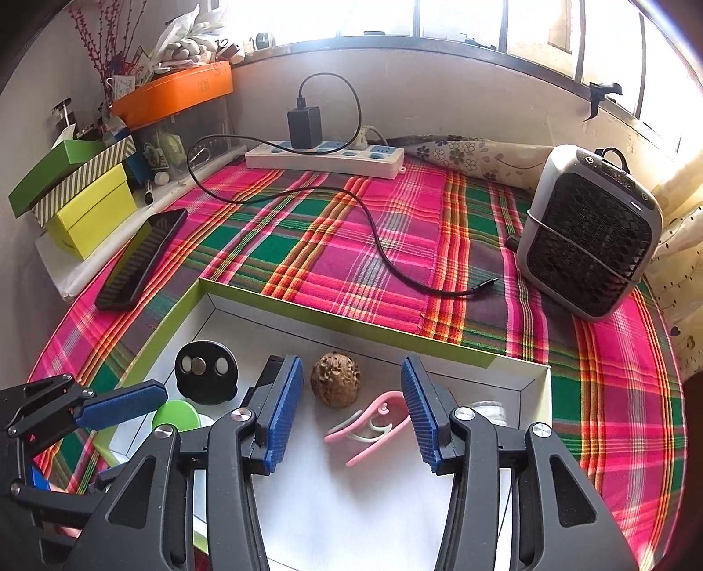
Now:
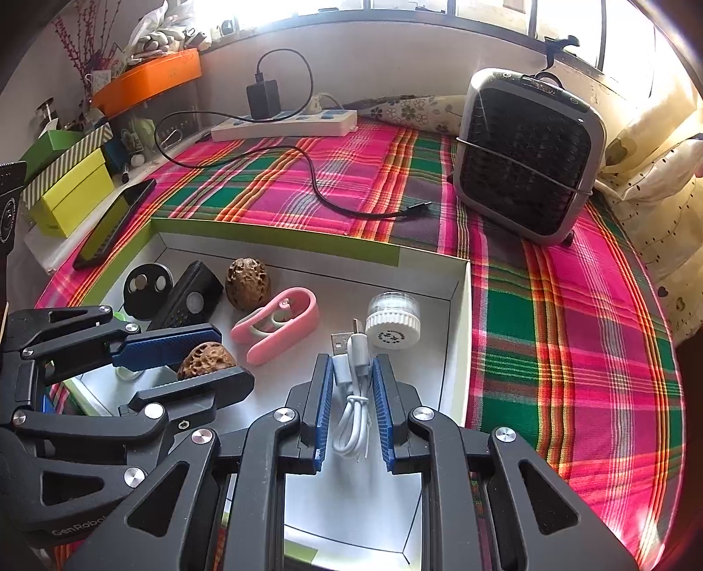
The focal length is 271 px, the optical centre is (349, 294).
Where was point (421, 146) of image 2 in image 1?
[472, 197]
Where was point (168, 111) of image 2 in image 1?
[196, 127]
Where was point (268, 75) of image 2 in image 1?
[310, 100]
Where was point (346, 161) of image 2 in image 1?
[405, 215]
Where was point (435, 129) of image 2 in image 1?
[483, 176]
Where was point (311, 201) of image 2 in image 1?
[380, 268]
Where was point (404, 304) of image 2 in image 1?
[497, 412]
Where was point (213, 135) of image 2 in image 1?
[247, 161]
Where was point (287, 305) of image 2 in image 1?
[386, 411]
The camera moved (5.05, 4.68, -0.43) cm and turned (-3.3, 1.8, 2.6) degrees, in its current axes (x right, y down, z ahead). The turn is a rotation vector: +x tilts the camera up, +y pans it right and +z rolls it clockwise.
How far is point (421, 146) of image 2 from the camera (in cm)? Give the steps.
In image 1: (472, 197)
Lens distortion: too large to triangulate
Depth: about 31.8 cm
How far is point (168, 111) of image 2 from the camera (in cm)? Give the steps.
In image 1: (196, 127)
Lens distortion: too large to triangulate
Depth: about 37.0 cm
